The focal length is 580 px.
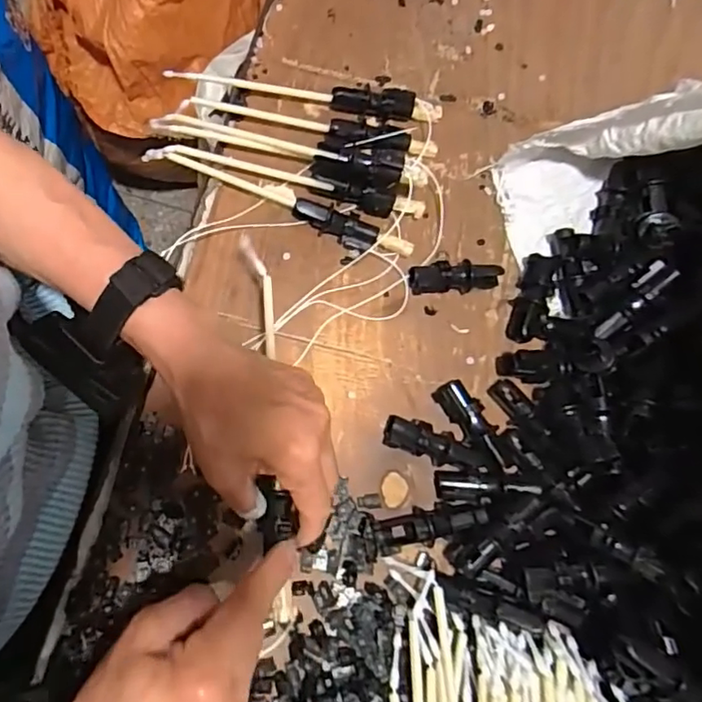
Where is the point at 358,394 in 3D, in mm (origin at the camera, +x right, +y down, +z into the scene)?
(2, 29, 441)

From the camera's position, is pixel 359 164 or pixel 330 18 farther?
pixel 330 18

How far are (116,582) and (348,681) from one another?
161 mm

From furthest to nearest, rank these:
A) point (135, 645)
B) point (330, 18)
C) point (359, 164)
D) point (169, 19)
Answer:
point (169, 19), point (330, 18), point (359, 164), point (135, 645)

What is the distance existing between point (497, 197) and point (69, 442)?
37.6cm

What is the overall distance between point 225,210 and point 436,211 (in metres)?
0.170

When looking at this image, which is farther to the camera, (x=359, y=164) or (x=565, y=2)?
(x=565, y=2)

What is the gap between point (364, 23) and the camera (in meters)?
0.491

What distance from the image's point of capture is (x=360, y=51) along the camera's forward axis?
48.4cm

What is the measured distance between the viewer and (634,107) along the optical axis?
40.7 centimetres

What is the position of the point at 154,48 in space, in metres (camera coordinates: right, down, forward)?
(-0.241, -0.375, 0.642)

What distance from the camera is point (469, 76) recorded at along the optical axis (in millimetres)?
505

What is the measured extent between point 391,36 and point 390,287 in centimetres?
22.6

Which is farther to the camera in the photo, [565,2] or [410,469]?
[565,2]

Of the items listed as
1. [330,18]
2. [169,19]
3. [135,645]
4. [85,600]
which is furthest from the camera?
[169,19]

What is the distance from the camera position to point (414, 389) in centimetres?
45.2

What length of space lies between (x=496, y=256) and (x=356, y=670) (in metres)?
0.311

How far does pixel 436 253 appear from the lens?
1.555 feet

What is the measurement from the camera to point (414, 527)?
42.0 centimetres

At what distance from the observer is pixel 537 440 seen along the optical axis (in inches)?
17.49

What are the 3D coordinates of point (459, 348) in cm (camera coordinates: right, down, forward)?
(7.6, -0.5, 46.3)

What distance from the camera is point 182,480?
395 millimetres

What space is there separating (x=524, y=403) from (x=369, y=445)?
113 millimetres
